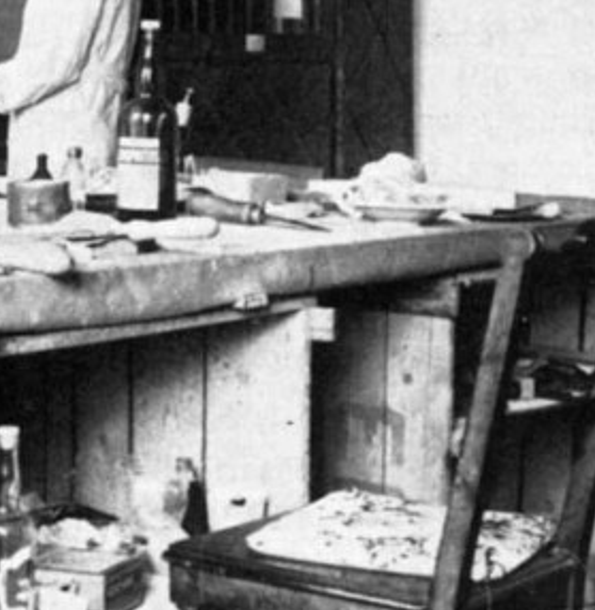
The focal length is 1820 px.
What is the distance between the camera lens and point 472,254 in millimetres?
3407

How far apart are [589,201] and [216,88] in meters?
2.45

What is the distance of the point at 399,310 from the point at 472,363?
433mm

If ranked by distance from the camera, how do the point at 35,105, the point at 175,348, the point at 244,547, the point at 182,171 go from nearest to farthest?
the point at 244,547, the point at 175,348, the point at 182,171, the point at 35,105

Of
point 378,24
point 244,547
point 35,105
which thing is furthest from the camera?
point 378,24

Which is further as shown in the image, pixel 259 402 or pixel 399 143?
pixel 399 143

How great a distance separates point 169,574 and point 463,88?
14.1 ft

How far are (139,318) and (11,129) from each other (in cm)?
217

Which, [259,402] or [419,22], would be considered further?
[419,22]

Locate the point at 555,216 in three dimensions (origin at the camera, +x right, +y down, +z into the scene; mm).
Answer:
(528, -183, 3781)

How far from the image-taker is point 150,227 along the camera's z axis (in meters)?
2.97

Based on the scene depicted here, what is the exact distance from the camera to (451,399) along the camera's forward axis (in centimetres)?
331

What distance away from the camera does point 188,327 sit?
284 cm

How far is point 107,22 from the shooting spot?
4.62 metres

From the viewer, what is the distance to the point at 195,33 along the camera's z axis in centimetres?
656

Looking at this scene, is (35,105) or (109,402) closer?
(109,402)

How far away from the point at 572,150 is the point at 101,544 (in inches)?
156

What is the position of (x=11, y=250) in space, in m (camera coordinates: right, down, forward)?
(-0.40, -0.08, 2.56)

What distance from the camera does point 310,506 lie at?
9.17 ft

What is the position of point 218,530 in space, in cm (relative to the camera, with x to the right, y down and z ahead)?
(-13, 36, 290)

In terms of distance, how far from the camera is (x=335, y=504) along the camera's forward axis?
2801 millimetres

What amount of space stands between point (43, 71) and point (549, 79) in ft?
8.41

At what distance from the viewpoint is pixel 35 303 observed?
2.49 meters
